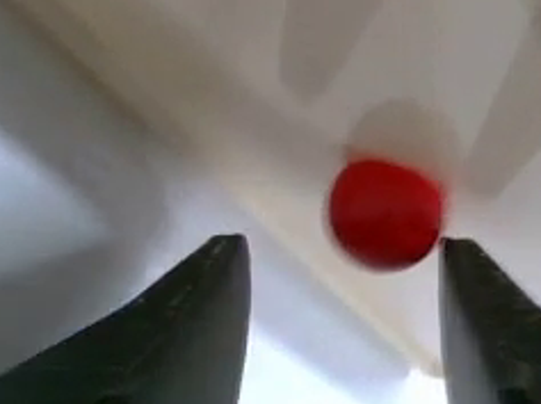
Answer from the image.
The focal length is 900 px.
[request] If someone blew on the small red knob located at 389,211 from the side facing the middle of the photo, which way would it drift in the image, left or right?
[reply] Right.
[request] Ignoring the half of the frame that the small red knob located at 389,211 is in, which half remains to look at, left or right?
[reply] Left.
